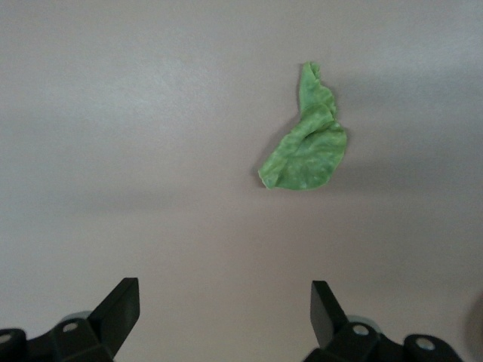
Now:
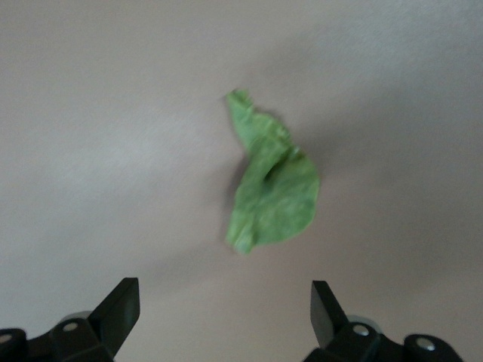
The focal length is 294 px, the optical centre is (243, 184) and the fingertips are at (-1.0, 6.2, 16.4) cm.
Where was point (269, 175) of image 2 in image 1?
[311, 136]
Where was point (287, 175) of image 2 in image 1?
[325, 140]
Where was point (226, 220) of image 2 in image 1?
[265, 157]
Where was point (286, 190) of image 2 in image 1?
[317, 152]
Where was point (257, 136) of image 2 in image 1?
[315, 102]
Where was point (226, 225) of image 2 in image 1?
[263, 160]
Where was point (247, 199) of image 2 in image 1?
[287, 146]
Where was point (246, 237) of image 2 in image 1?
[274, 176]
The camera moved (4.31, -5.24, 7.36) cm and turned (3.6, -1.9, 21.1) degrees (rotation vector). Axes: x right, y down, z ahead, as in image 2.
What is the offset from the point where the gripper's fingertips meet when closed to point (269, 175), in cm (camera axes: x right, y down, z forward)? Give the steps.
Match in image 1: (311, 136)
Lens distortion: small
With the camera's turn undone = (311, 136) rotated by (-3.6, 1.9, -21.1) degrees = (302, 131)
Disparity in y = 131 - 175 = -44 px
Pixels from centre = 131 - 184 = -53 px
Depth = (focal length * move down - pixels from centre * move ahead) / disparity = (294 * (-5.24) - (-53) * 7.36) / (-44) = (-1540.56 - (-390.08)) / (-44) = -1150.48 / (-44) = 26.1 cm
Right of the camera = (x - centre x) * depth / focal length = (269 - 243) * 26.1 / 294 = 2.3 cm
Down from the camera = (y - centre y) * depth / focal length = (175 - 184) * 26.1 / 294 = -0.8 cm
From the fingertips = (right, down, depth) - fingertips = (2.3, -0.8, 26.1) - (-1.0, 6.2, 16.4) = (3.3, -7.0, 9.7) cm
Is that point where the fingertips would close? no
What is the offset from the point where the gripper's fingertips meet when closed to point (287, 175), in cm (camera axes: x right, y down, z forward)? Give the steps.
Match in image 1: (325, 140)
Lens distortion: small
With the camera's turn undone = (325, 140) rotated by (-3.6, 1.9, -21.1) degrees = (316, 130)
Disparity in y = 130 - 175 = -45 px
Pixels from centre = 130 - 184 = -54 px
Depth = (focal length * move down - pixels from centre * move ahead) / disparity = (294 * (-5.24) - (-54) * 7.36) / (-45) = (-1540.56 - (-397.44)) / (-45) = -1143.12 / (-45) = 25.4 cm
Right of the camera = (x - centre x) * depth / focal length = (287 - 243) * 25.4 / 294 = 3.8 cm
Down from the camera = (y - centre y) * depth / focal length = (175 - 184) * 25.4 / 294 = -0.8 cm
From the fingertips = (right, down, depth) - fingertips = (3.8, -0.8, 25.4) - (-1.0, 6.2, 16.4) = (4.8, -7.0, 9.0) cm
Is that point where the fingertips would close? no
